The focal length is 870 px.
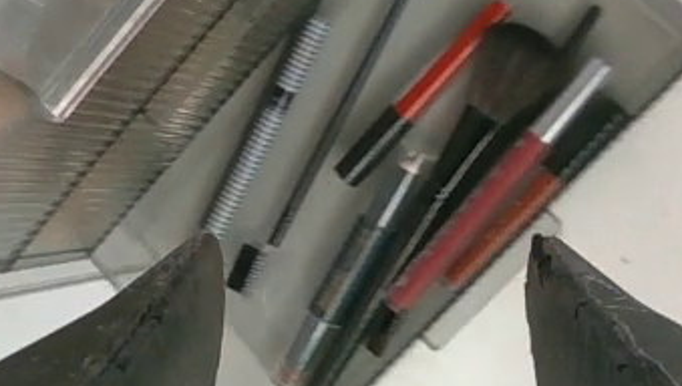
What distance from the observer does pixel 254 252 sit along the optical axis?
0.40m

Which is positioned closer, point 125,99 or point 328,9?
point 125,99

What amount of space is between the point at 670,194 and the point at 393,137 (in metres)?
0.12

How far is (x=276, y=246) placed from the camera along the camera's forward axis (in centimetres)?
40.2

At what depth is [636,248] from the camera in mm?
348

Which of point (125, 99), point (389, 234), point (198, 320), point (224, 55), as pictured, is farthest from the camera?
point (389, 234)

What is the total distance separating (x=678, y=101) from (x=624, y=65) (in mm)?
26

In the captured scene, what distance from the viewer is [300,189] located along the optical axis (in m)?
0.40

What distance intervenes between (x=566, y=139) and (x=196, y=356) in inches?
9.80

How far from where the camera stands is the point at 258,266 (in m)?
0.41

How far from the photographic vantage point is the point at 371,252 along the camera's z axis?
36.9 cm

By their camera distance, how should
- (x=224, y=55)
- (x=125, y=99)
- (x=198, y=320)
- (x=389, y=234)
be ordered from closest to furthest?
1. (x=198, y=320)
2. (x=125, y=99)
3. (x=224, y=55)
4. (x=389, y=234)

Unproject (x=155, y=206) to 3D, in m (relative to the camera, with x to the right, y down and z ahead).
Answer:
(-0.089, 0.006, 0.426)

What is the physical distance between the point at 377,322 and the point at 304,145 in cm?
8.7

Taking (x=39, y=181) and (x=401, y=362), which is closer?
(x=39, y=181)

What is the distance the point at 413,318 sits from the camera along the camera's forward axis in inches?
14.69

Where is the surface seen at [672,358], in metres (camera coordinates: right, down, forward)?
(0.035, 0.017, 0.090)

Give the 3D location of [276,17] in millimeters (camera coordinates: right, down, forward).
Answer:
(-24, -66, 323)

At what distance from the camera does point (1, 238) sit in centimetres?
30.8

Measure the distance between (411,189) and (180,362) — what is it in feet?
0.84

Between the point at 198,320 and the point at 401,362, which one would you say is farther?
the point at 401,362

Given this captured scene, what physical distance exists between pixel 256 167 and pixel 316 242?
0.149ft

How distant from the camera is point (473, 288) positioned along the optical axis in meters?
0.37
